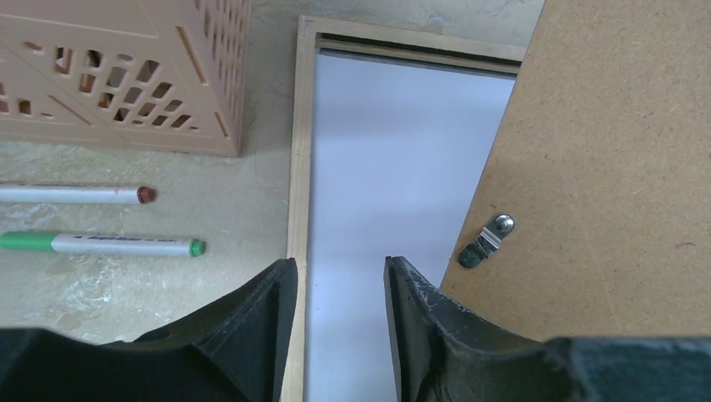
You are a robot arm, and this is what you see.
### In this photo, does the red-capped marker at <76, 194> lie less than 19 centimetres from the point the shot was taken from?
No.

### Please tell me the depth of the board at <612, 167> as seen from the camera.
About 11.3 centimetres.

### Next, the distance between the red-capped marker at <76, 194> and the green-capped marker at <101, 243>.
About 3.8 centimetres.

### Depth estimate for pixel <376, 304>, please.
About 28.7 centimetres.

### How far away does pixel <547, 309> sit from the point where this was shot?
About 11.7 centimetres.

